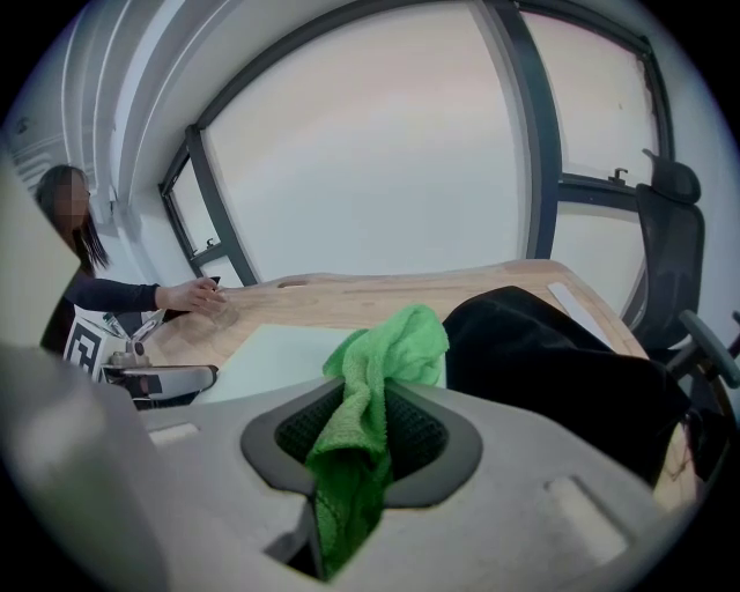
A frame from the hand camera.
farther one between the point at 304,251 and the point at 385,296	The point at 304,251
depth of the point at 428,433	6.2 centimetres
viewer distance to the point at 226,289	63.8 centimetres
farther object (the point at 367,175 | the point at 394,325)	The point at 367,175
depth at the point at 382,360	9.7 centimetres
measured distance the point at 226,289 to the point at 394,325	82.2 centimetres
